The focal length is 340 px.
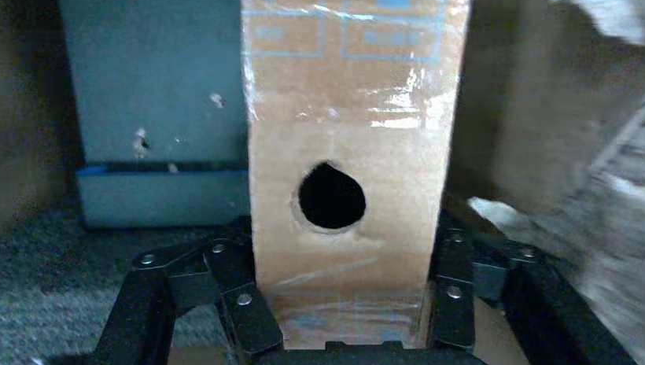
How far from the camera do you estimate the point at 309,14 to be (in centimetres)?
8.2

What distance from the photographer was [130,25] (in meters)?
0.193

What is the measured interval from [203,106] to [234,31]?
0.048 m

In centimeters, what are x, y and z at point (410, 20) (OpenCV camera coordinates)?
(2.1, -3.8, 8.2)

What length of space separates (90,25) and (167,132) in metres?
0.069

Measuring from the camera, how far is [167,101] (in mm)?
207

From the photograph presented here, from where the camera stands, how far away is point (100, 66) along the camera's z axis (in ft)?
0.648

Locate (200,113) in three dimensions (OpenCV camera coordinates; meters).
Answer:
(-0.074, -0.042, 0.211)

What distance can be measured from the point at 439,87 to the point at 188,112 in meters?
0.167

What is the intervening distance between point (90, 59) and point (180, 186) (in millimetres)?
87

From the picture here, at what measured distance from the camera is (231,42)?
0.200m

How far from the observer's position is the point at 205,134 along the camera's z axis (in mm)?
215

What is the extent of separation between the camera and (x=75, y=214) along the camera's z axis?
0.732 ft

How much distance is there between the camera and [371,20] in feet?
0.268

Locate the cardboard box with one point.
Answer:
(345, 152)
